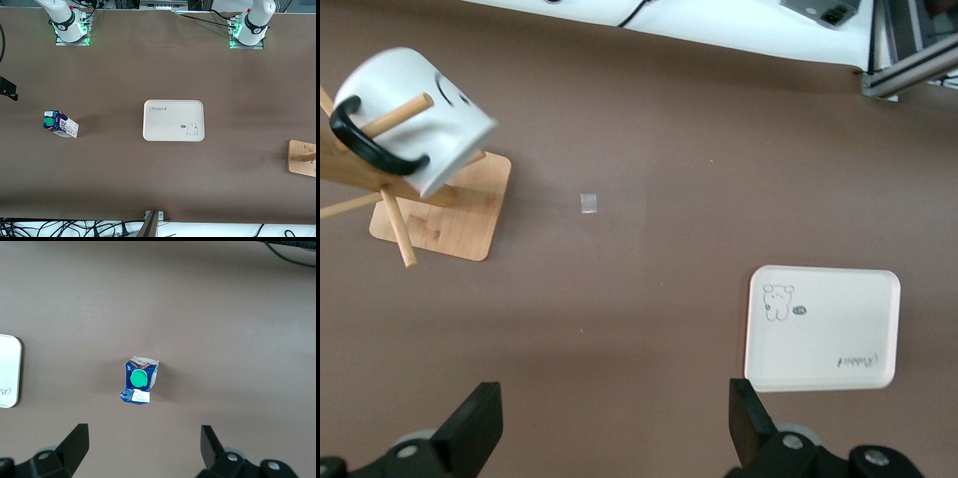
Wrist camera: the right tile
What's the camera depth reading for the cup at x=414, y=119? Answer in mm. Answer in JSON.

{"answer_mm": 278}

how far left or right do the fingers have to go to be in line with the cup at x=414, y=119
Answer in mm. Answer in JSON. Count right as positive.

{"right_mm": -155}

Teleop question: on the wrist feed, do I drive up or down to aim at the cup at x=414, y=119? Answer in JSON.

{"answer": "up"}

